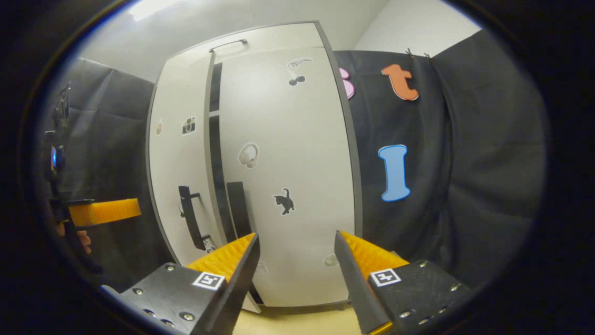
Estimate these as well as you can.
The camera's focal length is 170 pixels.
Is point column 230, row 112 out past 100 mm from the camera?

yep

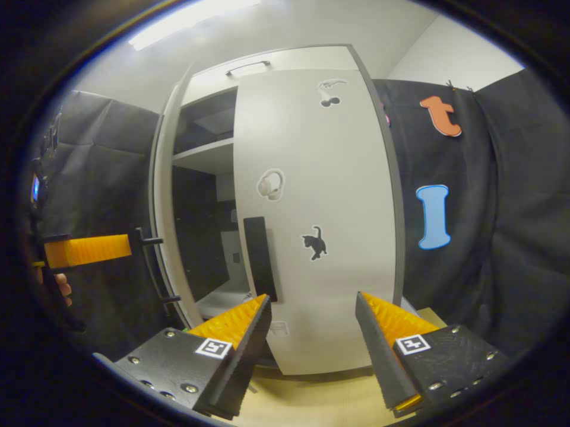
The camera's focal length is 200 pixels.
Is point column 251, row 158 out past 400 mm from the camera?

nope

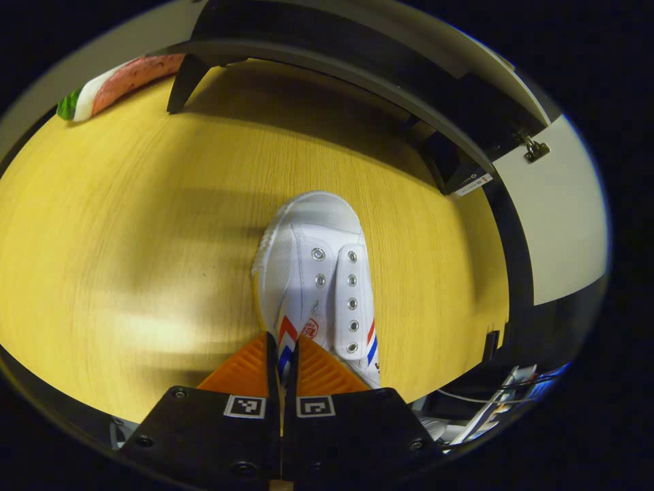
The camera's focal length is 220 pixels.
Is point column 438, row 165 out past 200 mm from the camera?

yep

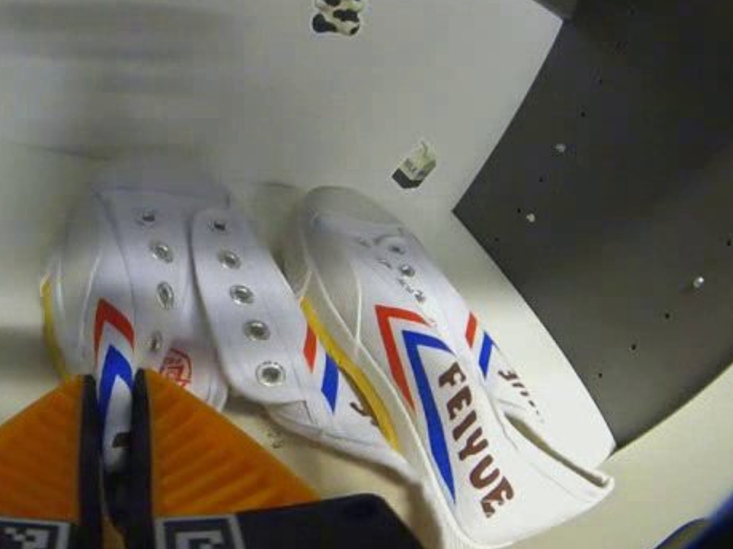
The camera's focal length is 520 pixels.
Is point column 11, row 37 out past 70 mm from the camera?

yep

